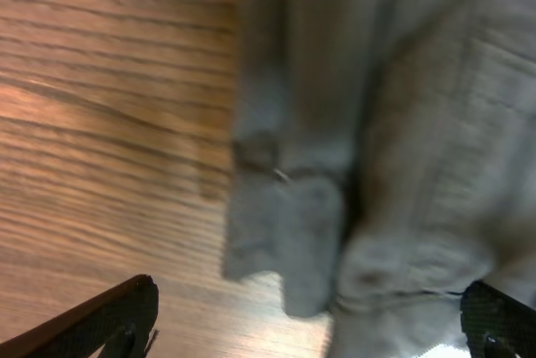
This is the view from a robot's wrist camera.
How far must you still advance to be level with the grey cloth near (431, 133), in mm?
~27 millimeters.
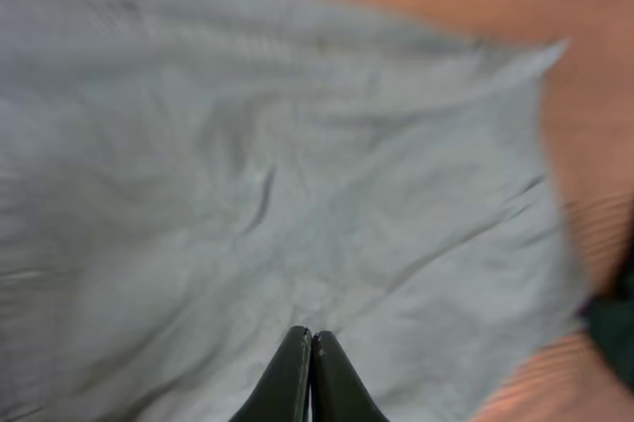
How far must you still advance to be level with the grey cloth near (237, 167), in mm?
~170 millimeters.
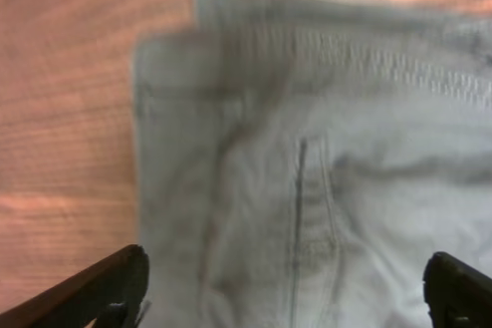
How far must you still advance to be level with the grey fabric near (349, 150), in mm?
~102 millimeters.
